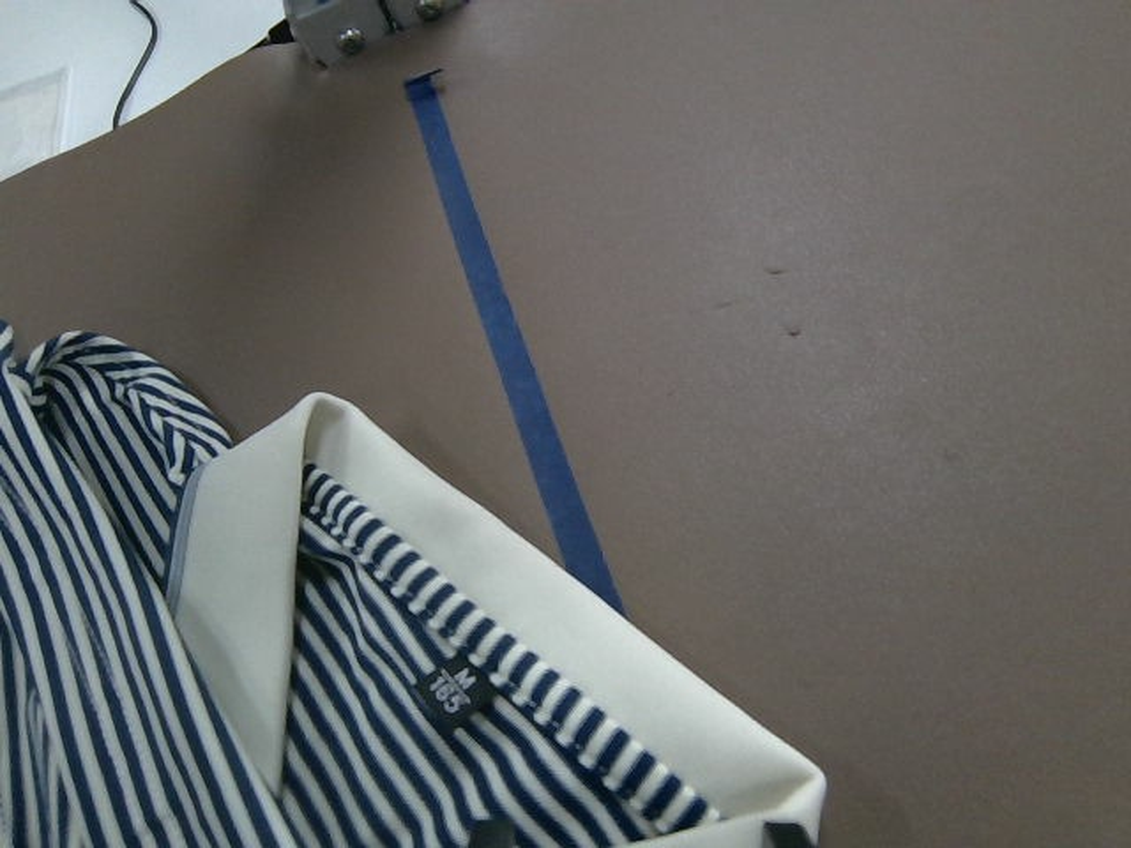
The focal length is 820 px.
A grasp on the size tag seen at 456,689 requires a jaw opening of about 0.014 meters.
